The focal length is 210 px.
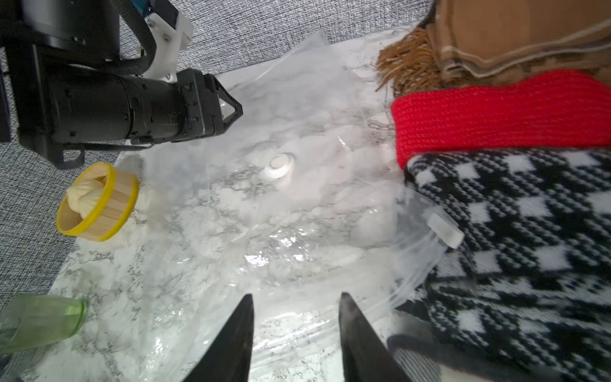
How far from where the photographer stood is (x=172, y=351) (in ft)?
1.07

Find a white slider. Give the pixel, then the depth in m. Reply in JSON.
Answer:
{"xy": [445, 229], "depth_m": 0.185}

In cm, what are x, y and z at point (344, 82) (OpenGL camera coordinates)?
(8.7, 19.1, -41.6)

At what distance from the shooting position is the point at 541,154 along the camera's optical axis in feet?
0.63

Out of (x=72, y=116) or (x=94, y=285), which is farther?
(x=94, y=285)

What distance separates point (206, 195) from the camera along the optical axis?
438 millimetres

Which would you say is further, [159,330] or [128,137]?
[159,330]

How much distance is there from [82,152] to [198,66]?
1.745ft

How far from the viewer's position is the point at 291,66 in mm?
500

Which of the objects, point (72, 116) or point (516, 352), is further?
point (516, 352)

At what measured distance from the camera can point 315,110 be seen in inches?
16.34

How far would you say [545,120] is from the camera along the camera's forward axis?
0.23 meters

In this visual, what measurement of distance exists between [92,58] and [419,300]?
12.37 inches

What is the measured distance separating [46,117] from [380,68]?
16.32 inches

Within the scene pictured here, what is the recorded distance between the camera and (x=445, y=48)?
280 mm

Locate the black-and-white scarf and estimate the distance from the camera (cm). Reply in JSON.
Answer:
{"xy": [513, 232], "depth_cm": 17.8}

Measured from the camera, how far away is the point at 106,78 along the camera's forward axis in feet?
0.52

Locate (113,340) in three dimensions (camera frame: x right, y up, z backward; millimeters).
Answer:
(-328, -251, -376)

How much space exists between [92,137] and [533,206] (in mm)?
353
